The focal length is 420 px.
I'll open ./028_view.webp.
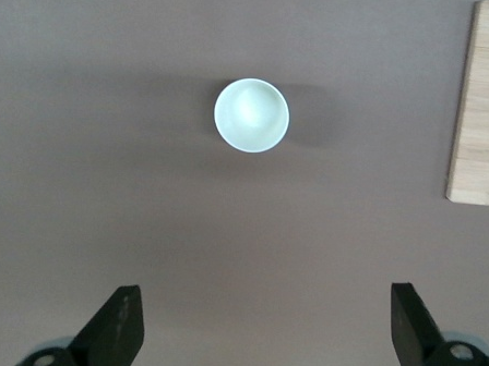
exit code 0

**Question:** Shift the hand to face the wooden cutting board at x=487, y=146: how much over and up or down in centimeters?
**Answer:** 24.0 to the right, then 1.0 up

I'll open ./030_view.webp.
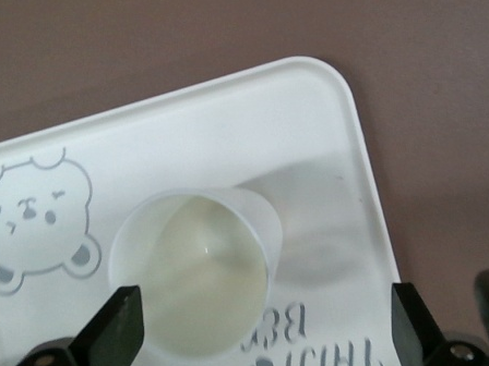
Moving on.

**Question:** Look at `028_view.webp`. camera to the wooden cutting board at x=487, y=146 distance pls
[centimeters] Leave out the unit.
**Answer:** 49.2

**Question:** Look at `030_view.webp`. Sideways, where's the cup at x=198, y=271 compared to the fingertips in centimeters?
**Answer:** 4.7 to the left

